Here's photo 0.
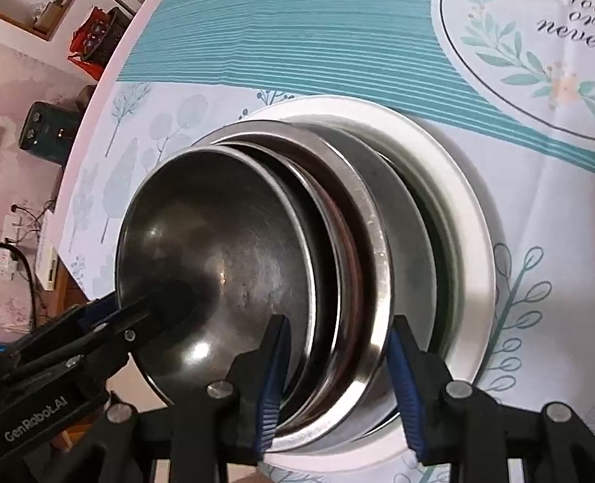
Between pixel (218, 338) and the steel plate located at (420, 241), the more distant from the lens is pixel (218, 338).
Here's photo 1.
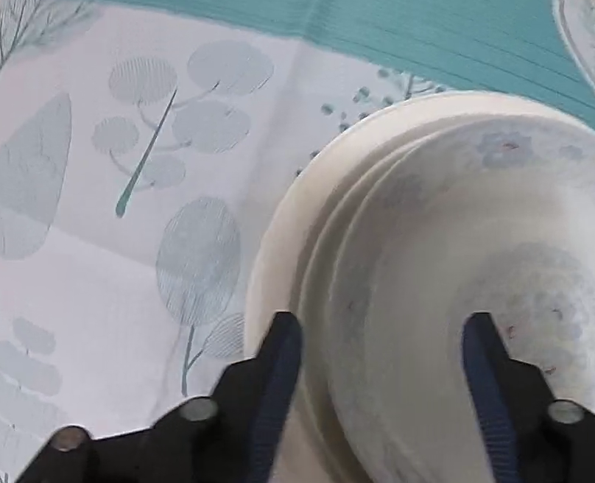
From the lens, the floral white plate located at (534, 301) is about 0.167m away.
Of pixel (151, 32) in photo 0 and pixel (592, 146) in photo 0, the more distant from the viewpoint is pixel (151, 32) in photo 0.
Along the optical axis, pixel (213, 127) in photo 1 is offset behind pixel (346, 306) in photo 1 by 0.049m.
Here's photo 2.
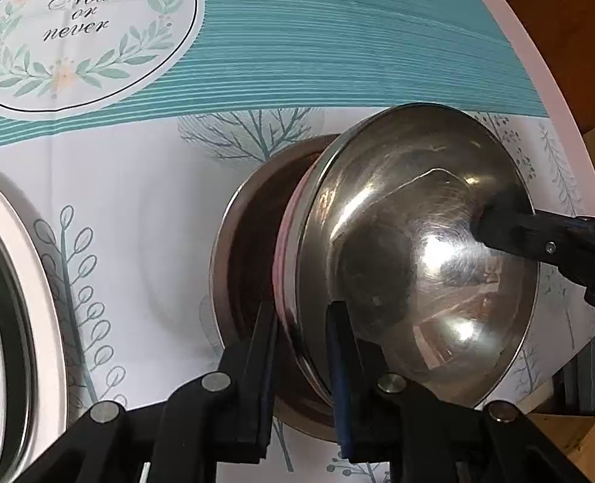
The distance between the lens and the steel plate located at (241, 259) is 0.150m.
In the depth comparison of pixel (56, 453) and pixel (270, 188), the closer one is pixel (56, 453).
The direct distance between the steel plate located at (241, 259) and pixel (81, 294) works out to 0.095m.
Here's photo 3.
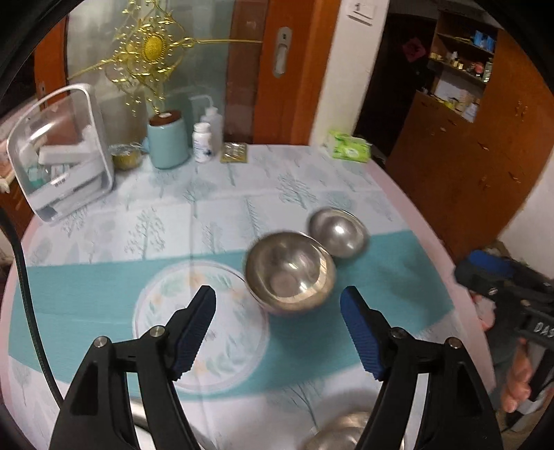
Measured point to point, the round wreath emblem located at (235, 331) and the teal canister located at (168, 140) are 0.440m apart.
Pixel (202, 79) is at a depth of 0.453m.
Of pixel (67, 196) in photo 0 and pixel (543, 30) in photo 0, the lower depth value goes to pixel (543, 30) in photo 0.
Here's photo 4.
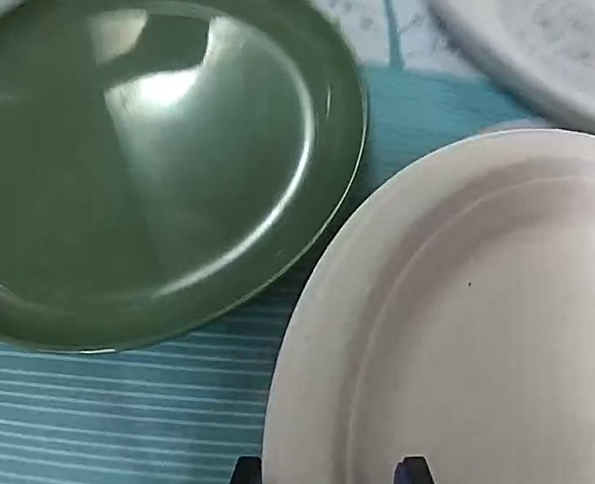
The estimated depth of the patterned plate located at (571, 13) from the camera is 0.252m.
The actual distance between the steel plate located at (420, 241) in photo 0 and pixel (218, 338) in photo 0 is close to 0.104m.
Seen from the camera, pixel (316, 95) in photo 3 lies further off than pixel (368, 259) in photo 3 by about 0.144m.
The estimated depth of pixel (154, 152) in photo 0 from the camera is 0.299m.
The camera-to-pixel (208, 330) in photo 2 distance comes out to 0.186m.
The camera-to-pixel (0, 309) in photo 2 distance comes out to 0.128m.
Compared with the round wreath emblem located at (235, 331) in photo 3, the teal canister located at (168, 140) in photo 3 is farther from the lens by 0.157m.
